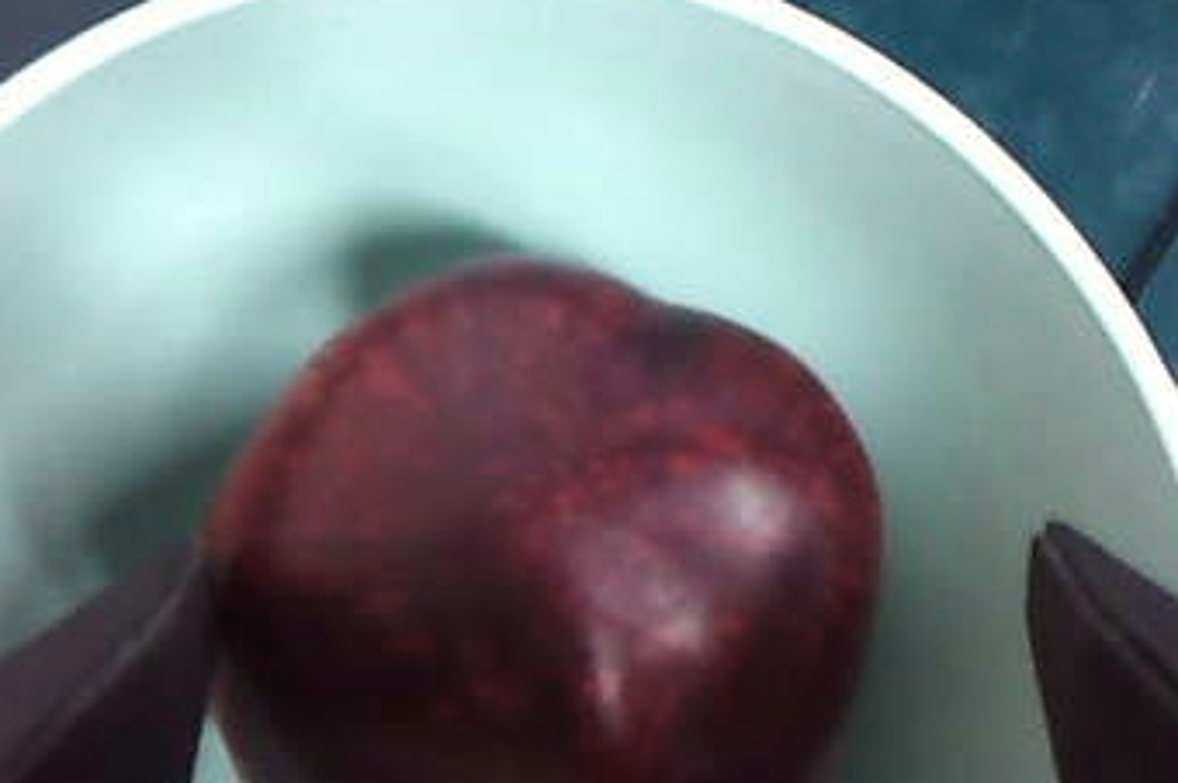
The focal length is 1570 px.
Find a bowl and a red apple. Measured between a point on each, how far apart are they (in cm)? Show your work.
Bowl: at (5, 386), depth ≈ 14.3 cm
Red apple: at (545, 542), depth ≈ 11.8 cm
Offset in the image plane ≈ 5.1 cm
Depth offset = 14.3 − 11.8 = 2.5 cm
Straight-line distance = √(offset in the image plane² + depth offset²) = √(5.1² + 2.5²) = 5.7 cm
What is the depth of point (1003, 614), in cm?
14.6
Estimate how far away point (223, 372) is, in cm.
16.8
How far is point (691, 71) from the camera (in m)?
0.15
